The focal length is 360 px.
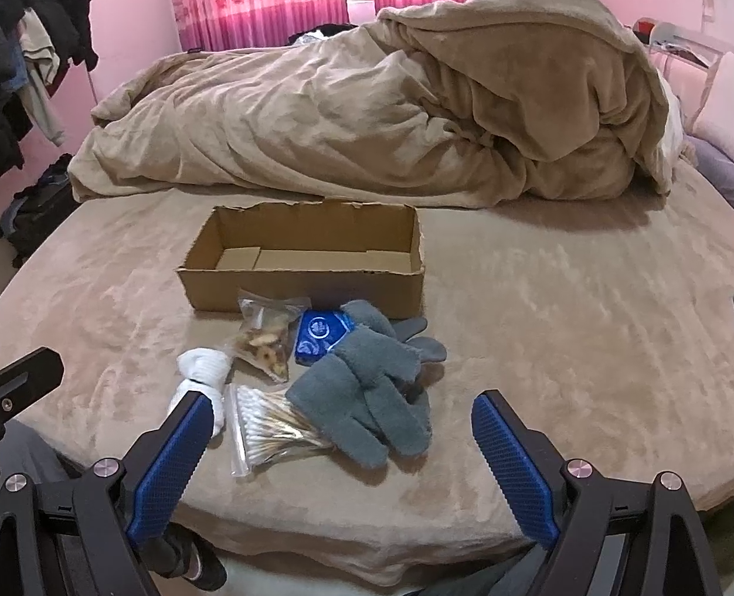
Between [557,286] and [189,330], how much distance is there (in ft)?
1.467

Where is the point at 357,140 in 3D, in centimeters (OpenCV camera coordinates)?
(-1.2, -22.8, 48.9)

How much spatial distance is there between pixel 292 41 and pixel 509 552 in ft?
5.109

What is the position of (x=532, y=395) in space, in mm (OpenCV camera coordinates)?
(160, 93, 313)

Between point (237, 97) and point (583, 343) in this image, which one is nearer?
point (583, 343)

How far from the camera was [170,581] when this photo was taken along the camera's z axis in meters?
0.501

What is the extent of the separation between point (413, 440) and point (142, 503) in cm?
23.2

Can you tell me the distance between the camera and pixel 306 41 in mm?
863

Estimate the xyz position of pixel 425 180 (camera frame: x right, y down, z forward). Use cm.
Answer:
(9.2, -17.9, 53.1)

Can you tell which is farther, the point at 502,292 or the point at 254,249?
the point at 254,249

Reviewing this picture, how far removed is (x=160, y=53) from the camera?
1.962 meters

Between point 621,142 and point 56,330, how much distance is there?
3.258 feet

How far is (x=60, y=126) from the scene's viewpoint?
106.3 cm

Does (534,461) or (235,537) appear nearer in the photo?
(534,461)

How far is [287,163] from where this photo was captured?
1.772 ft

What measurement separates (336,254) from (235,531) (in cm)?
34.9

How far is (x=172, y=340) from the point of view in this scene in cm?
36.2

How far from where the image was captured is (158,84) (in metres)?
0.662

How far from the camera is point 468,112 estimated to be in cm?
50.0

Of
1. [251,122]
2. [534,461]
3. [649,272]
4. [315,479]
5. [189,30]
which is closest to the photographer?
[534,461]

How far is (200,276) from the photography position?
0.338 m

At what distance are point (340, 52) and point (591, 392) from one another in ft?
2.429

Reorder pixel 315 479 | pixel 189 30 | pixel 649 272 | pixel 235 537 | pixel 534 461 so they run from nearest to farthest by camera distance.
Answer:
pixel 534 461, pixel 315 479, pixel 235 537, pixel 649 272, pixel 189 30
